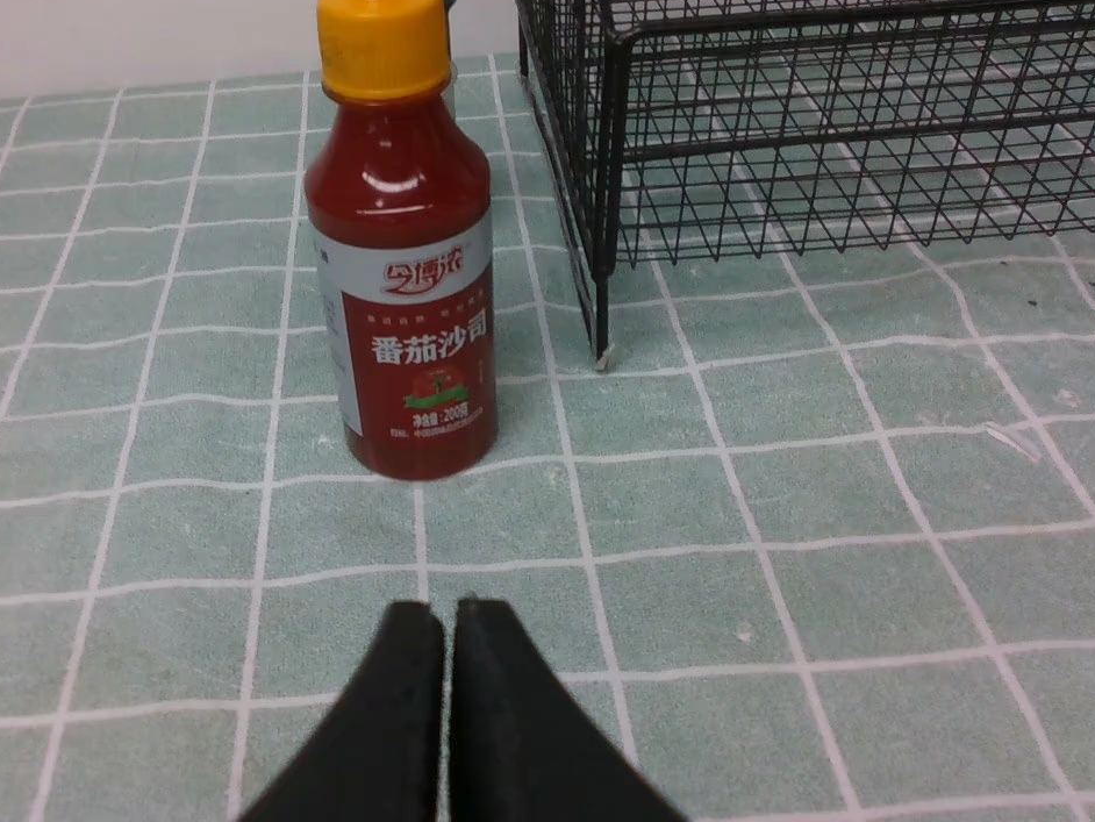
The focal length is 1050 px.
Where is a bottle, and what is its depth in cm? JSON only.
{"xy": [401, 172], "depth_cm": 25.9}
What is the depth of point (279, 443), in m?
0.337
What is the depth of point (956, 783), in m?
0.241
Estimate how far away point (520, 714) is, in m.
0.089
